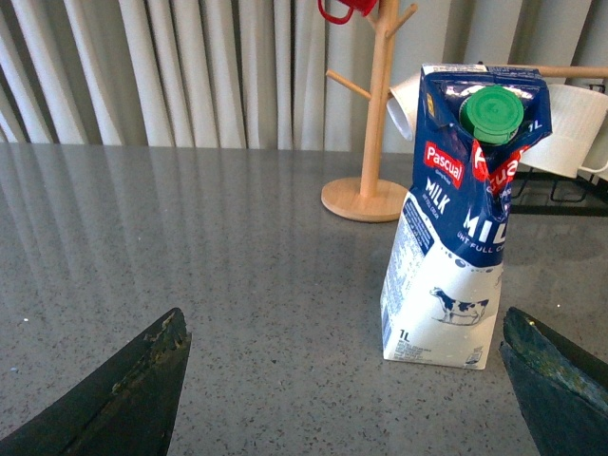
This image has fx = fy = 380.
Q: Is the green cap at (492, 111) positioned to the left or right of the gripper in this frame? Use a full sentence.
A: In this image, the green cap at (492, 111) sits on the gripper's right.
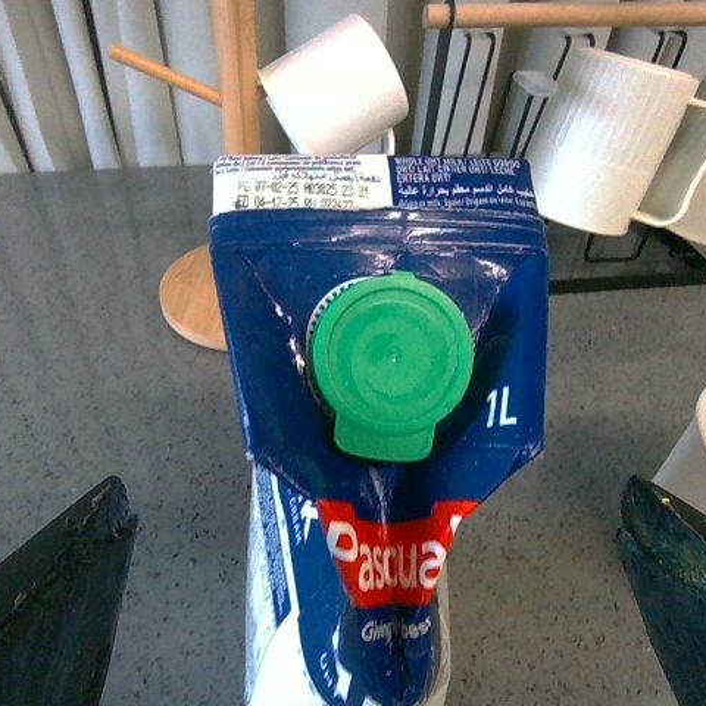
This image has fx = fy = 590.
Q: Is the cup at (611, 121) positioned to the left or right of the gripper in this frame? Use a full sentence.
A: In this image, the cup at (611, 121) sits on the gripper's right.
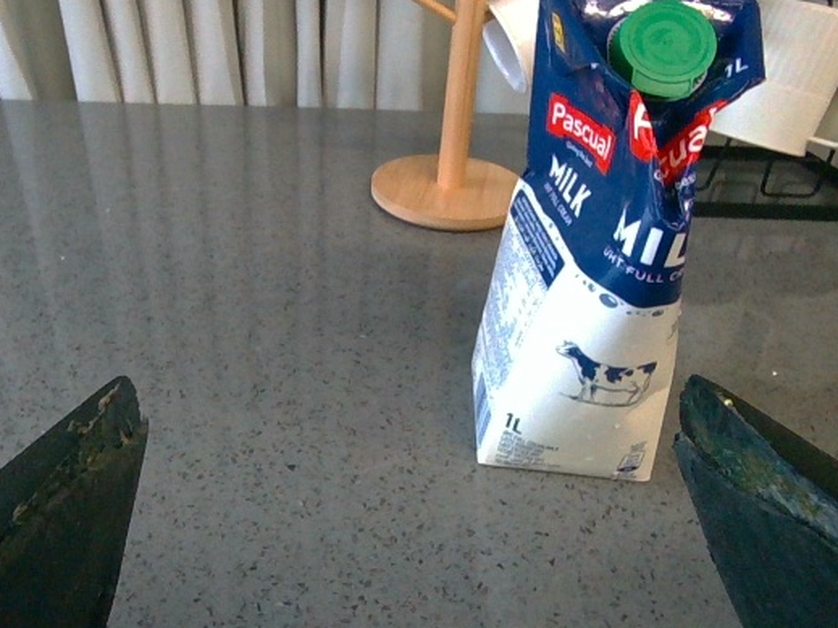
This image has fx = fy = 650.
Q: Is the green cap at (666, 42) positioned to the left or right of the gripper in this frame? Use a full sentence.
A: In this image, the green cap at (666, 42) sits on the gripper's right.
